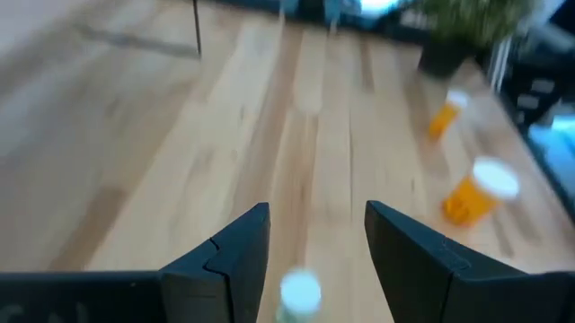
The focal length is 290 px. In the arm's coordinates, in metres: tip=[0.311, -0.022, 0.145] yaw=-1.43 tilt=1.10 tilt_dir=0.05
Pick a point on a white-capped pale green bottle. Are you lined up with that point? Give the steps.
White-capped pale green bottle: at (299, 292)
Spot straight below the gripper: (279, 299)
Gap right in the image ≈ 0.012 m
Gap up in the image ≈ 0.005 m
Image right, in the arm's axes = (cos(yaw), sin(yaw)) = (cos(-1.43), sin(-1.43)) = (0.140, -0.990)
Image up, in the arm's axes = (-sin(yaw), cos(yaw)) = (0.990, 0.140)
Move = gap right * image right + gap up * image up = 0.012 * (0.140, -0.990) + 0.005 * (0.990, 0.140) = (0.007, -0.011) m
Goal = tip + move = (0.311, -0.022) + (0.007, -0.011) = (0.318, -0.033) m
Distance to move = sqrt(0.007^2 + (-0.011)^2) = 0.013 m
Lined up (within 0.02 m)? 0.013 < 0.02, so yes
